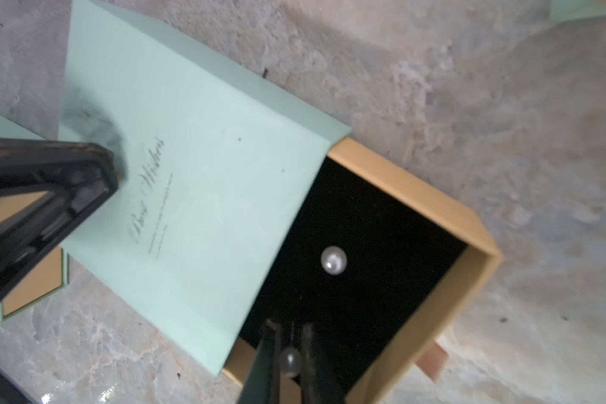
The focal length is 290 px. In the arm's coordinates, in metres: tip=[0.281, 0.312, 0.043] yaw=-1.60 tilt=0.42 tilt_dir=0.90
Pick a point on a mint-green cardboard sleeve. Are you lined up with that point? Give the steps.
Mint-green cardboard sleeve: pixel (220, 145)
Where the gripper would land: (320, 290)
Error right in the image ≈ -0.023 m
Error up in the image ≈ 0.060 m
Image right, in the arm's axes = (cos(yaw), sin(yaw)) = (cos(-1.60), sin(-1.60)) = (-0.029, -1.000)
Image up, in the arm's axes = (-sin(yaw), cos(yaw)) = (1.000, -0.029)
Move = error right × image right + error up × image up = -0.023 × (-0.029, -1.000) + 0.060 × (1.000, -0.029) = (0.061, 0.021) m
Goal = tip + move = (0.281, 0.312) + (0.061, 0.021) = (0.342, 0.333) m
Distance to move = √(0.061² + 0.021²) = 0.065 m
Lined up (within 0.02 m)? 0.065 ≥ 0.02, so no
